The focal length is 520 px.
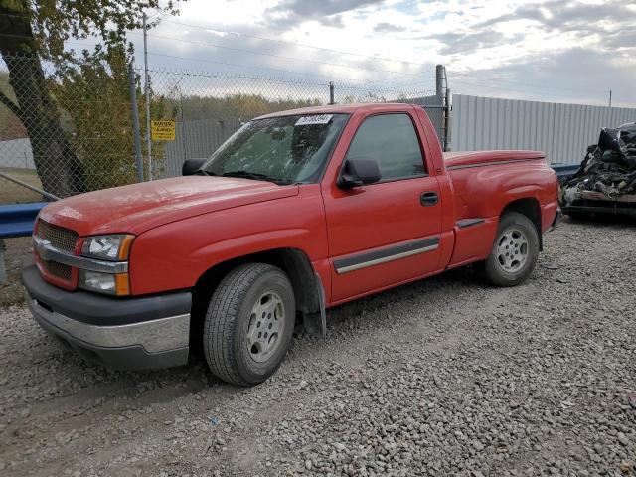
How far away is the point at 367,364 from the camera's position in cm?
374

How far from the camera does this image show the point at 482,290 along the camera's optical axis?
5.37 metres

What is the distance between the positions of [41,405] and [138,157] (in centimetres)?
466

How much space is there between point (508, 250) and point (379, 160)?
206 cm

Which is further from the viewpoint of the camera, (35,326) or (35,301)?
(35,326)

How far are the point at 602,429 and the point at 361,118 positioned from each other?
2662 mm

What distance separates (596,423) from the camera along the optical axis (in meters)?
2.93

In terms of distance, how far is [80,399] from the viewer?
132 inches

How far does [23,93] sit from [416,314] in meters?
7.37

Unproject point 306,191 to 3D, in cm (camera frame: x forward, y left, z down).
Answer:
(363, 8, -33)

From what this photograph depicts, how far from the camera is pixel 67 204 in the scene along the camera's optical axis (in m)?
3.57

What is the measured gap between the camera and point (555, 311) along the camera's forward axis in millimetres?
4695

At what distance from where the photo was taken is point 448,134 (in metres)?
11.3

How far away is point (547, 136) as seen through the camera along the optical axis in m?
15.3

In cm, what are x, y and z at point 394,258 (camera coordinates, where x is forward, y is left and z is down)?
(418, -61, 16)

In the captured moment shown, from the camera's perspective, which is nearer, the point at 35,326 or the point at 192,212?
the point at 192,212

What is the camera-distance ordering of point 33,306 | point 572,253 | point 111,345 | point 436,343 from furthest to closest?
point 572,253 → point 436,343 → point 33,306 → point 111,345

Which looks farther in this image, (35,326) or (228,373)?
(35,326)

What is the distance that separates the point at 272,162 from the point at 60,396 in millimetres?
2197

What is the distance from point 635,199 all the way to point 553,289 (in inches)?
171

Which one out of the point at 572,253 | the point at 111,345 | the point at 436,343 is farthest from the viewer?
the point at 572,253

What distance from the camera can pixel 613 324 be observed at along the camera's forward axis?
4.36 m

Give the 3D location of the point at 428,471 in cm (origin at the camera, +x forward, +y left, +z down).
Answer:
(258, -55, 115)
